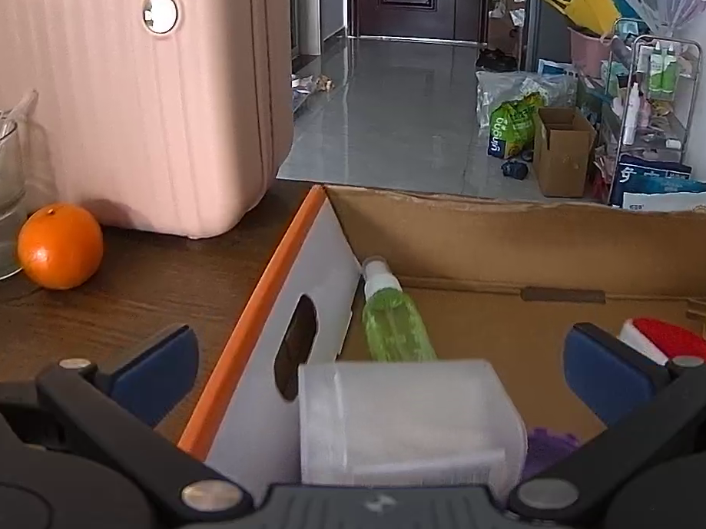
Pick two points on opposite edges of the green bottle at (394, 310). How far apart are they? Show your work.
Real size ≈ 3.0 cm
Edges: (363, 324), (414, 303)
Size in pixels = √((414 − 363)² + (324 − 303)²) = 55 px
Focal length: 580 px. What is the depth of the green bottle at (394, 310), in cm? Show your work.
Distance = focal length × real size ÷ size in pixels = 580 × 3.0 ÷ 55 = 31.6 cm
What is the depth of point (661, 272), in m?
0.35
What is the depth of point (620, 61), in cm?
190.3
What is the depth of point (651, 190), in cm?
164.4
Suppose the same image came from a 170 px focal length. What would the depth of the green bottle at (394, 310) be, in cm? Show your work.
Distance = focal length × real size ÷ size in pixels = 170 × 3.0 ÷ 55 = 9.3 cm
